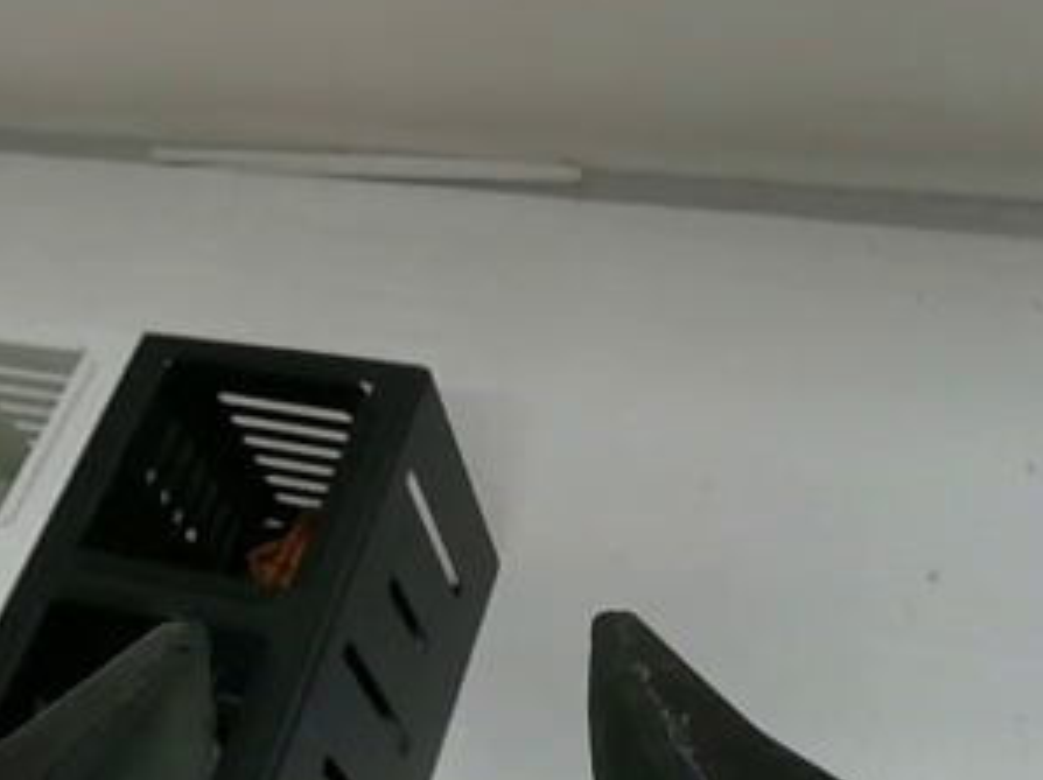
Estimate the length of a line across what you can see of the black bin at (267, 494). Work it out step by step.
Physical size ≈ 15.6 cm
Opposite edges: (46, 536), (442, 737)
Size in the image = sqrt((442 - 46)^2 + (737 - 536)^2) = 444 px
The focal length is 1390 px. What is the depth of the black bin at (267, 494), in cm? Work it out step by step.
Distance = focal length * physical size / size in the image = 1390 * 15.6 / 444 = 48.8 cm
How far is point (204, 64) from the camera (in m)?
0.701
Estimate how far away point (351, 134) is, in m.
0.710
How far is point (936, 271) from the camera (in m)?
0.582
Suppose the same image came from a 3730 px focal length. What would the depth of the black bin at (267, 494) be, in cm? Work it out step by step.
Distance = focal length * physical size / size in the image = 3730 * 15.6 / 444 = 131.1 cm
